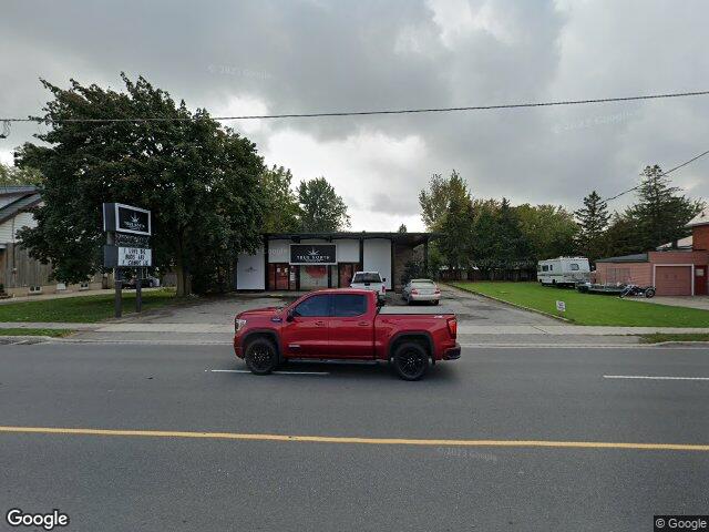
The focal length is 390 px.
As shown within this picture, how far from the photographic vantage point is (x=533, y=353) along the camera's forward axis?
411 inches

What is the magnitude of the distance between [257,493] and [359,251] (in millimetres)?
29029

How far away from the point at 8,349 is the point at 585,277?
38839 mm

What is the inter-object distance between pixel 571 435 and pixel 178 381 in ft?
21.7

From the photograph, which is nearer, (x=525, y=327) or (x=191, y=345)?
(x=191, y=345)

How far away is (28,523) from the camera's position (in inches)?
128

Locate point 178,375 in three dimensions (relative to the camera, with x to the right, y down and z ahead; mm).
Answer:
(-3594, 2234, 8047)

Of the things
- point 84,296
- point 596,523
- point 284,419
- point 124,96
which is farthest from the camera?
point 84,296

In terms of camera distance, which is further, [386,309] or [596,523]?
[386,309]

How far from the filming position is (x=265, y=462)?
4250 mm

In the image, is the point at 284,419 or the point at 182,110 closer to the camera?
the point at 284,419

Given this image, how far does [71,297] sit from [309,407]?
31.6 meters

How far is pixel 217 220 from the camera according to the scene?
22109mm

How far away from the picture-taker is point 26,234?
23062mm

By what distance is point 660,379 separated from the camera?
7.62m

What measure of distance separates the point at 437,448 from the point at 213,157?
74.4 feet

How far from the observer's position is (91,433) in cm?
503

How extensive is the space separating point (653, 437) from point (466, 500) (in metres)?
3.05

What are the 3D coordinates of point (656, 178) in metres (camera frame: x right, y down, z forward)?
(39.43, -11.36, 51.34)

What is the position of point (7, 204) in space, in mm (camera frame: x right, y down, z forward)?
(-30065, -5322, 34031)

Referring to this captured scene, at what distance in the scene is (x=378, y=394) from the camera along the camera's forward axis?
6812mm

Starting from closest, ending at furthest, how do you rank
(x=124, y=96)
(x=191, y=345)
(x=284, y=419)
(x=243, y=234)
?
(x=284, y=419)
(x=191, y=345)
(x=124, y=96)
(x=243, y=234)

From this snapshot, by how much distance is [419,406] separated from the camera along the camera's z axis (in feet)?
20.2
